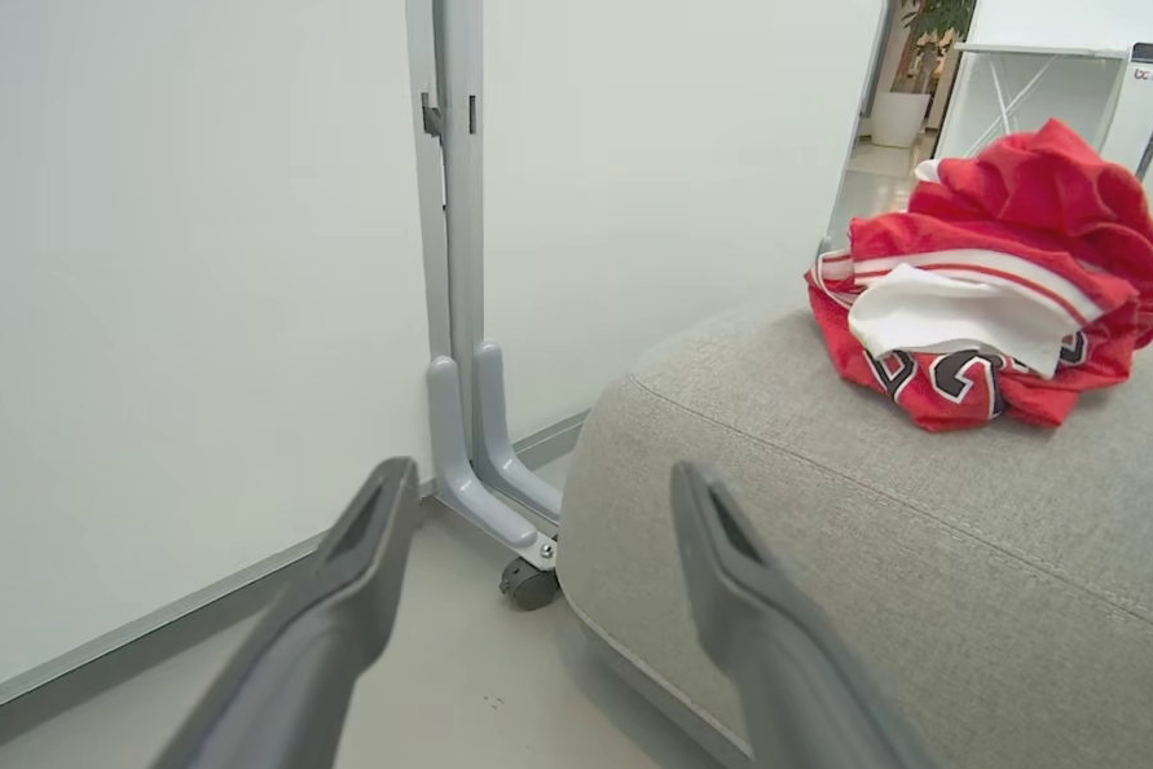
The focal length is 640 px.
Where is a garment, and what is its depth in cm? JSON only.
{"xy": [1017, 280], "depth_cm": 32.8}
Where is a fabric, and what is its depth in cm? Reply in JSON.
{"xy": [1079, 580], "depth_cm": 29.5}
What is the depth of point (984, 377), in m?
0.34
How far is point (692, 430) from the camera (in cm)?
43.2
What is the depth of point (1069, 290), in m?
0.32
